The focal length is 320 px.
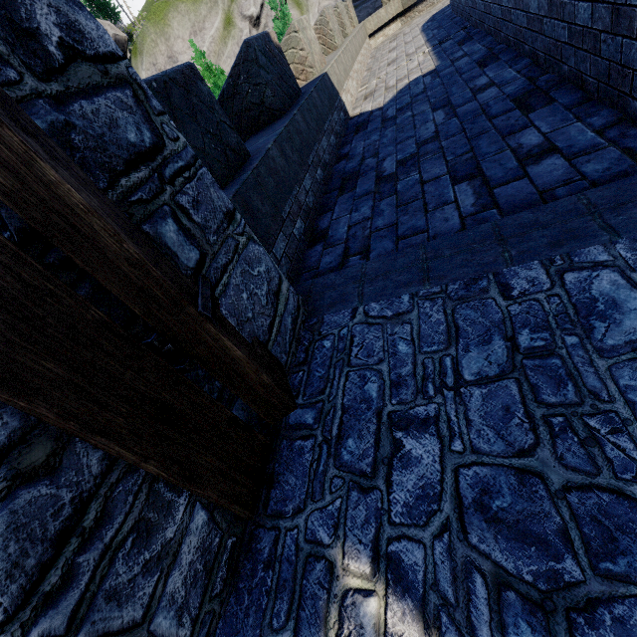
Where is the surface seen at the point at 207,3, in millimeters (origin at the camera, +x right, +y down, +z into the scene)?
(-13480, -38264, 38688)

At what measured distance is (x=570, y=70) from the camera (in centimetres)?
330

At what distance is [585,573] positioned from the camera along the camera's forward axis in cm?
105

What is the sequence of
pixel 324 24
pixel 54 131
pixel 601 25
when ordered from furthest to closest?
pixel 324 24, pixel 601 25, pixel 54 131

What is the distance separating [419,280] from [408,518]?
157 centimetres

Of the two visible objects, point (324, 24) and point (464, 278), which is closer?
point (464, 278)

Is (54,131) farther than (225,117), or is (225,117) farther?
(225,117)

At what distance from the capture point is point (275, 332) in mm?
2289

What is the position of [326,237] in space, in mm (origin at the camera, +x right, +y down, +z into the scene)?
(99, -950, 3730)

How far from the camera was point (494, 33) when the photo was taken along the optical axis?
594 centimetres

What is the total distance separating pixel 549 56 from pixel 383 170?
220 cm

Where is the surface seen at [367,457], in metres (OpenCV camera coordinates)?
(0.26, 0.73, 1.67)

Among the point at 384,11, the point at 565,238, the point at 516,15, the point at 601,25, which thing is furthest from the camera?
the point at 384,11

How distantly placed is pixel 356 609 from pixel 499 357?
4.32ft

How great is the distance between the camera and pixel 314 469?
1771 mm

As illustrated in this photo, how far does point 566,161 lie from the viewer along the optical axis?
2570 millimetres

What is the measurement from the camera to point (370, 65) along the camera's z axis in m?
11.4

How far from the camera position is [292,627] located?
1.33 metres

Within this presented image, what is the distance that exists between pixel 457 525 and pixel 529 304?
1238 mm

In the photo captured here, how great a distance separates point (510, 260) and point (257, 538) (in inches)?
88.4

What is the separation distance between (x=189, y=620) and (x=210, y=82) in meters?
23.9

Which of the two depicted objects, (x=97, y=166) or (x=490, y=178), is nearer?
(x=97, y=166)

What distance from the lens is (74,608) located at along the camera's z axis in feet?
3.28
